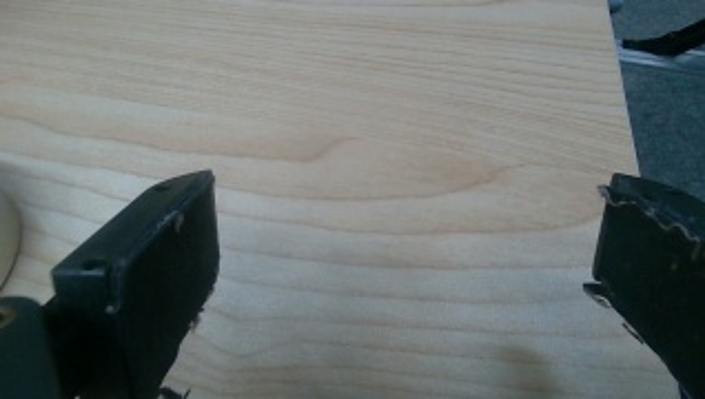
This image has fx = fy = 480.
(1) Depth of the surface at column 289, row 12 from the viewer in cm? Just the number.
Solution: 20.4
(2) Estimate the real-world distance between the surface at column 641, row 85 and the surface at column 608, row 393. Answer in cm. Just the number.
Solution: 100.5
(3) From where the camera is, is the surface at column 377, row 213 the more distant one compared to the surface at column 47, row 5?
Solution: no
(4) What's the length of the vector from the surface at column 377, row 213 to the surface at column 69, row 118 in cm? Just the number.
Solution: 11.4
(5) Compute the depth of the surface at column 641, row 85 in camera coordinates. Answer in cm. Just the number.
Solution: 93.1
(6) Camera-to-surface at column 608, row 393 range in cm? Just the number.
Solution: 11.1
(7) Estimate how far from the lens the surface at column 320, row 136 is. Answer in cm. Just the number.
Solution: 16.0
